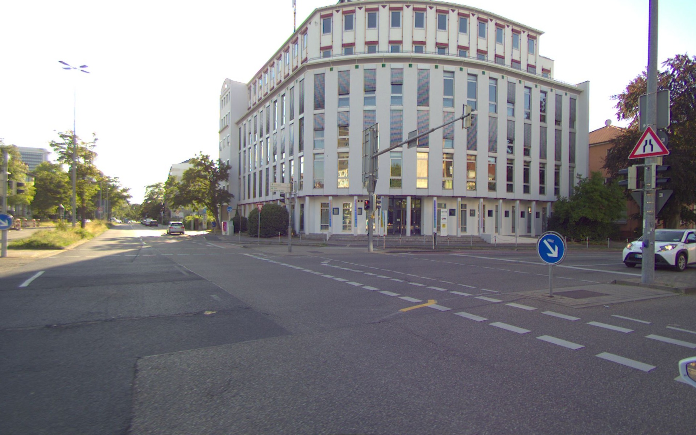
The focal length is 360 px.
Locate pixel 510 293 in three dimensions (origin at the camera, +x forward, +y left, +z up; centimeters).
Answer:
(749, -335, -148)

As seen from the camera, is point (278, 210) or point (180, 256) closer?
point (180, 256)

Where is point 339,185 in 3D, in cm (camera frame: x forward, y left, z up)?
(3290, 102, 309)

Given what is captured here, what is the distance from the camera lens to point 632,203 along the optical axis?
3435 cm

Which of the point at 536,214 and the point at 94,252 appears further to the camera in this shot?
the point at 536,214

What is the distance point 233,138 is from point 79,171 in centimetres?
2162

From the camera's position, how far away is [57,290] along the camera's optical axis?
7.14m

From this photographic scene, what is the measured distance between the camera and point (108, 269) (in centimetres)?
1010

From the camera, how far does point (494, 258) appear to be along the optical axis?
51.2 feet

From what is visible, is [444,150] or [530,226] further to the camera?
[530,226]

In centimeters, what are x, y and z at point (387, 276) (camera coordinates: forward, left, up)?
(957, -98, -146)

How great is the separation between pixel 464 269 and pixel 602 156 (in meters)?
41.3

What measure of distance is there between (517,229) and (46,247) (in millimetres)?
38202

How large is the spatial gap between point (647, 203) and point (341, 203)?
28.5 meters

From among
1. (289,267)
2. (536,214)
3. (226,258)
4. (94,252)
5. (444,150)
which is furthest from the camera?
(536,214)

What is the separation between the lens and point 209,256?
1430 centimetres

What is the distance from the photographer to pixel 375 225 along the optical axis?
33.7 metres

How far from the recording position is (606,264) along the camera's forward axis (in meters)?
14.0

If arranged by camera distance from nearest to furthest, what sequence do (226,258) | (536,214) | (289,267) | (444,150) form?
(289,267) < (226,258) < (444,150) < (536,214)

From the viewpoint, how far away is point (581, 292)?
7.74 metres

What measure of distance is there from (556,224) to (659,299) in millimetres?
31054

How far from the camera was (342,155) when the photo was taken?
32.8 metres

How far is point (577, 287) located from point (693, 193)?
34.2 m
